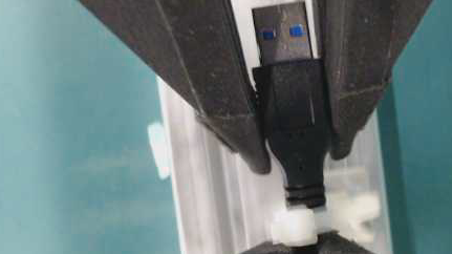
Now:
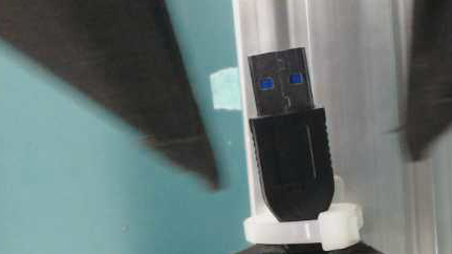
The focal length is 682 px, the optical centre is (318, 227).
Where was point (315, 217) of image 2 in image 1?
moved
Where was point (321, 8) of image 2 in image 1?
out of view
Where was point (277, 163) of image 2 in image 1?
moved
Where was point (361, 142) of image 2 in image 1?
out of view
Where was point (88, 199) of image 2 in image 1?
out of view
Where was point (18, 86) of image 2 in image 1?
out of view
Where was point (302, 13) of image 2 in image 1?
out of view
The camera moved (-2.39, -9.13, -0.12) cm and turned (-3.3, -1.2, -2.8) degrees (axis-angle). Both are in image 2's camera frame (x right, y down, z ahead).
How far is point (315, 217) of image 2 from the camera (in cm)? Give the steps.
Match in image 1: it moved, so can't triangulate
Depth by eye ≈ 14.9 cm
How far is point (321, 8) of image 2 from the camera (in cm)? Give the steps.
Match in image 1: out of view, so can't triangulate
Depth by eye ≈ 18.1 cm
